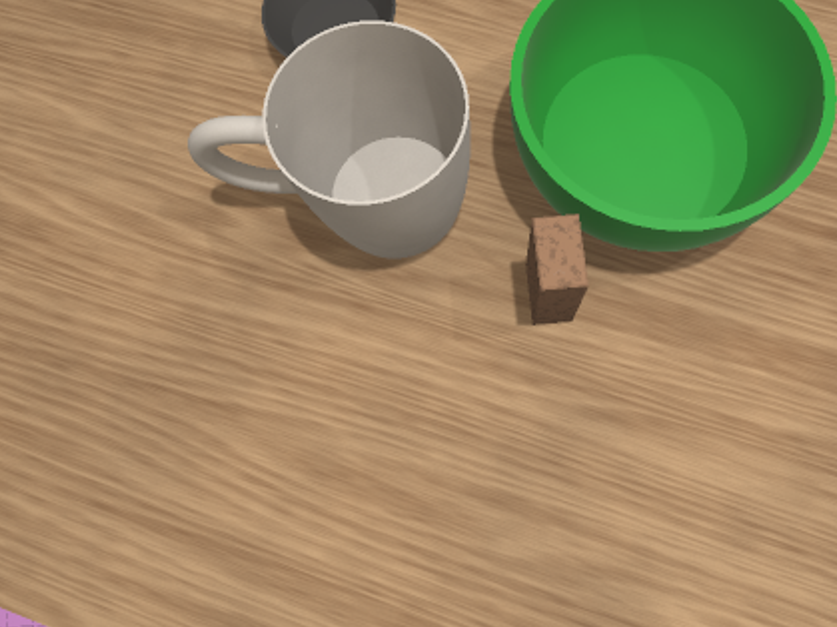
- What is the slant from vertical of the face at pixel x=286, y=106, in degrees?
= 1
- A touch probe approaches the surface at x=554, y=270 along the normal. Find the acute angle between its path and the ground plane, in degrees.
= 90
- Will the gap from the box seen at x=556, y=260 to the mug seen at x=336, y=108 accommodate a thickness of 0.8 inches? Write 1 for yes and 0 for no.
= 1
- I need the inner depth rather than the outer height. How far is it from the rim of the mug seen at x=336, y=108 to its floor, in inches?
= 2.8
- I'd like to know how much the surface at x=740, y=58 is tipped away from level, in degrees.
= 70
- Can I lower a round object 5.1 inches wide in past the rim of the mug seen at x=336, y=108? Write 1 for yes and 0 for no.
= 0
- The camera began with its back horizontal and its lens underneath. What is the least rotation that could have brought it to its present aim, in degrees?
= 15
